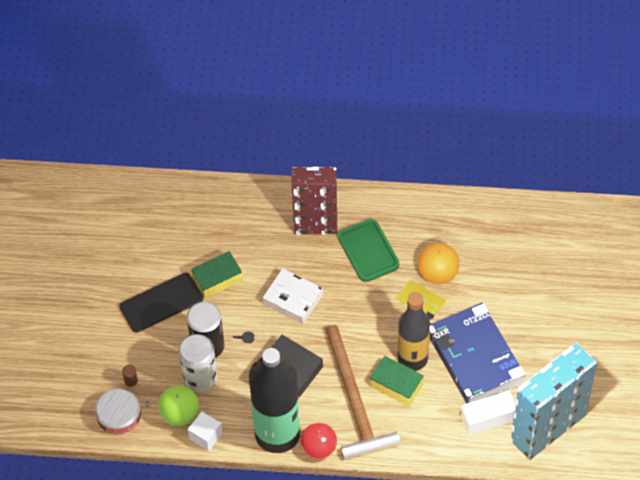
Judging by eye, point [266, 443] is 12.6 feet from the camera.
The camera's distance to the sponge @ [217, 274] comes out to 13.3 feet.
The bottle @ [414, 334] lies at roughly 12.6 feet from the camera.
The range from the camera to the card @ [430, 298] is 13.3 feet.
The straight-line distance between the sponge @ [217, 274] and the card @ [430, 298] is 1.4 feet.
